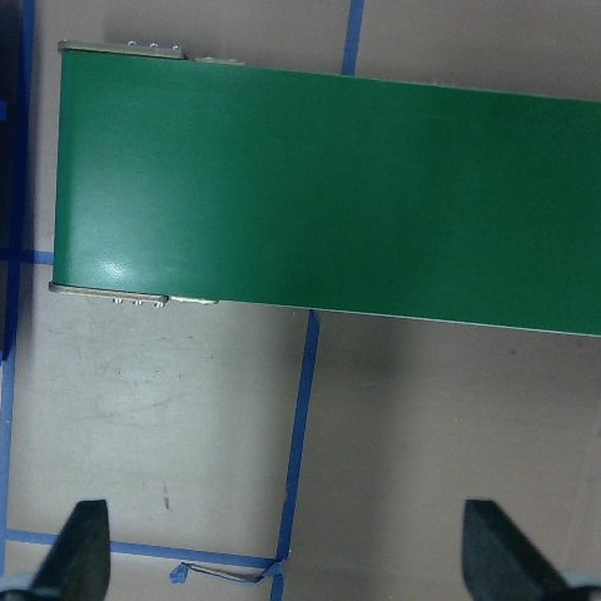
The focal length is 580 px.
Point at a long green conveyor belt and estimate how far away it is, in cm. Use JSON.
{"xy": [222, 182], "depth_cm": 37.9}
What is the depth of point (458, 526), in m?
0.486
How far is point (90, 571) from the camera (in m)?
0.129
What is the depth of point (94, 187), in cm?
38.0
